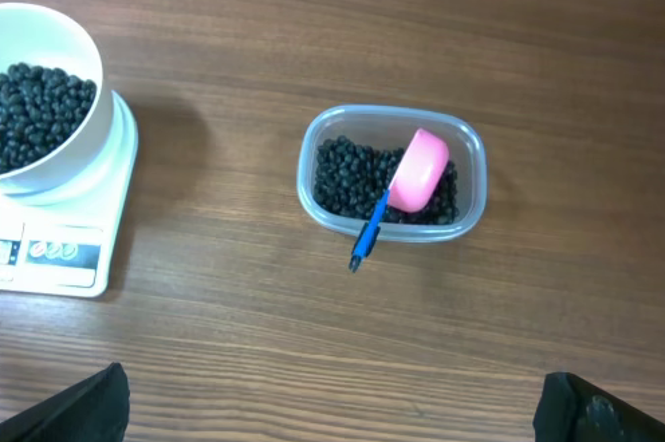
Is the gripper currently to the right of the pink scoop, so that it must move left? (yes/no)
No
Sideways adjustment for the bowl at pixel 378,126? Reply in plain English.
3.3 cm to the right, approximately.
